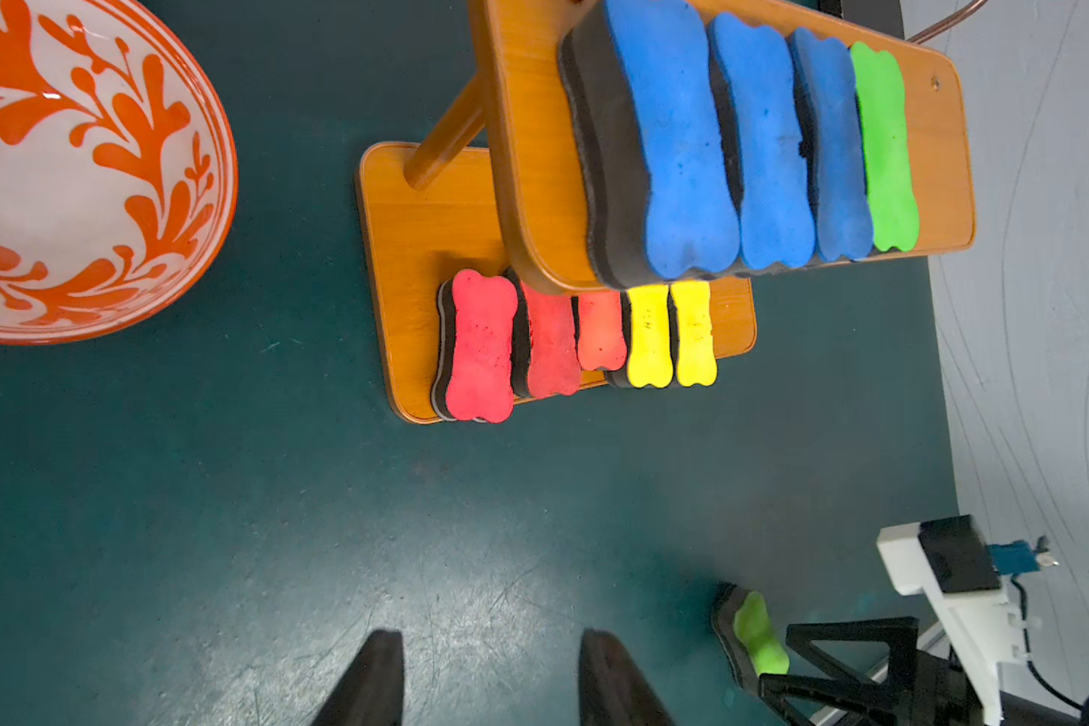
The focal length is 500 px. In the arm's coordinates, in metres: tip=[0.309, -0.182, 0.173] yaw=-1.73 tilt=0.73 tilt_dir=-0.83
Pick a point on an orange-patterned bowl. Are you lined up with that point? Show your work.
Orange-patterned bowl: at (15, 177)
Spot straight below the gripper: (326, 519)
Error right in the picture ~ -0.115 m
Error up in the picture ~ 0.126 m
Picture right, in the arm's axes = (cos(yaw), sin(yaw)) = (cos(-1.73), sin(-1.73)) = (-0.159, -0.987)
Picture up, in the arm's axes = (-sin(yaw), cos(yaw)) = (0.987, -0.159)
Move = error right * picture right + error up * picture up = -0.115 * (-0.159, -0.987) + 0.126 * (0.987, -0.159) = (0.143, 0.093) m
New position = tip + move = (0.309, -0.182) + (0.143, 0.093) = (0.452, -0.089) m
Distance to move = sqrt(0.143**2 + 0.093**2) = 0.171 m
Lined up (within 0.02 m)? 0.171 >= 0.02, so no
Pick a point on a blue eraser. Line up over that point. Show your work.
Blue eraser: at (760, 127)
Spot straight below the gripper: (326, 519)
Error right in the picture ~ 0.088 m
Error up in the picture ~ 0.123 m
Picture right, in the arm's axes = (cos(yaw), sin(yaw)) = (cos(-1.73), sin(-1.73)) = (-0.159, -0.987)
Picture up, in the arm's axes = (-sin(yaw), cos(yaw)) = (0.987, -0.159)
Move = error right * picture right + error up * picture up = 0.088 * (-0.159, -0.987) + 0.123 * (0.987, -0.159) = (0.107, -0.106) m
New position = tip + move = (0.309, -0.182) + (0.107, -0.106) = (0.416, -0.288) m
Distance to move = sqrt(0.107**2 + (-0.106)**2) = 0.151 m
Lined up already (within 0.02 m)? 0.151 >= 0.02, so no
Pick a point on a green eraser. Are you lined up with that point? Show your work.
Green eraser: at (879, 69)
Spot straight below the gripper: (326, 519)
Error right in the picture ~ 0.160 m
Error up in the picture ~ 0.164 m
Picture right, in the arm's axes = (cos(yaw), sin(yaw)) = (cos(-1.73), sin(-1.73)) = (-0.159, -0.987)
Picture up, in the arm's axes = (-sin(yaw), cos(yaw)) = (0.987, -0.159)
Move = error right * picture right + error up * picture up = 0.160 * (-0.159, -0.987) + 0.164 * (0.987, -0.159) = (0.136, -0.184) m
New position = tip + move = (0.309, -0.182) + (0.136, -0.184) = (0.445, -0.366) m
Distance to move = sqrt(0.136**2 + (-0.184)**2) = 0.229 m
Lined up (within 0.02 m)? 0.229 >= 0.02, so no
